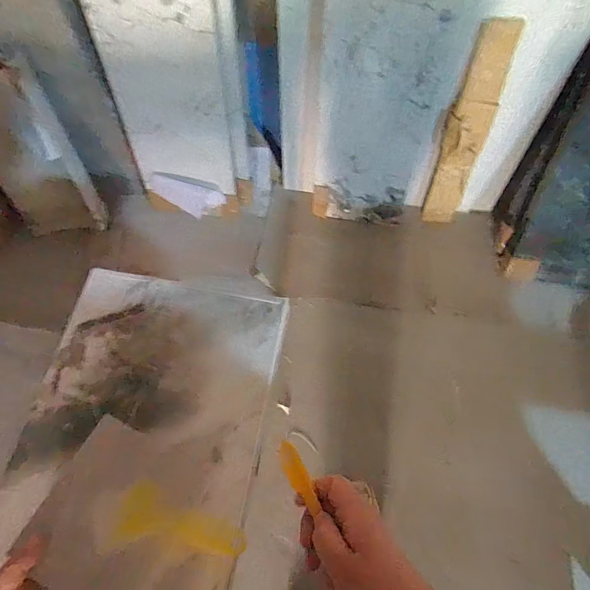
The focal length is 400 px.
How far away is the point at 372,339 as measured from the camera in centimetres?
134.3

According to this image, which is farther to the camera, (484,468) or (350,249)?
(350,249)

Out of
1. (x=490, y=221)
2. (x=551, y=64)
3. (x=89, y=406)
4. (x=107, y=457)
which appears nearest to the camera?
(x=107, y=457)

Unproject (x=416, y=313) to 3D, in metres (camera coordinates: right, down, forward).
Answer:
(0.405, 0.060, 1.334)

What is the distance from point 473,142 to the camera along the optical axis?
118.5 cm

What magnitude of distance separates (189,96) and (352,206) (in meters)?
0.649

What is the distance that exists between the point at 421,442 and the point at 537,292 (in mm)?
610

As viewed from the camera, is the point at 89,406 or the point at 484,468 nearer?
the point at 89,406

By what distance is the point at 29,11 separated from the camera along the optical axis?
108.4 centimetres

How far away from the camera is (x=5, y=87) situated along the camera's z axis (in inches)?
46.93

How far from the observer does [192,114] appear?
124.9 cm

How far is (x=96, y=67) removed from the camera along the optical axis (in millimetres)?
1190

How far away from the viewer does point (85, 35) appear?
113.5 centimetres

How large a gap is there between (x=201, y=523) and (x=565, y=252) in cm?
129.8

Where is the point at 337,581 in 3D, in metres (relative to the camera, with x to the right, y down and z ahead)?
(0.034, 0.229, 0.319)

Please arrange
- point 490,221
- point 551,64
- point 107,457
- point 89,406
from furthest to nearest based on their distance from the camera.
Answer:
point 490,221 → point 551,64 → point 89,406 → point 107,457

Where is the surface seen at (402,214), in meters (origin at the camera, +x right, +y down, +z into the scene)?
(0.397, -0.297, 1.471)

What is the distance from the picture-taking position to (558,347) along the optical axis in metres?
1.366

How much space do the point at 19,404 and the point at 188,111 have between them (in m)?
1.024

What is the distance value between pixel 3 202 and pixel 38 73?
0.493 m

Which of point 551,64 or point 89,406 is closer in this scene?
point 89,406

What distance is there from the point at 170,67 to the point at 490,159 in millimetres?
1033

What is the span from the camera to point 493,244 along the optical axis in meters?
1.385
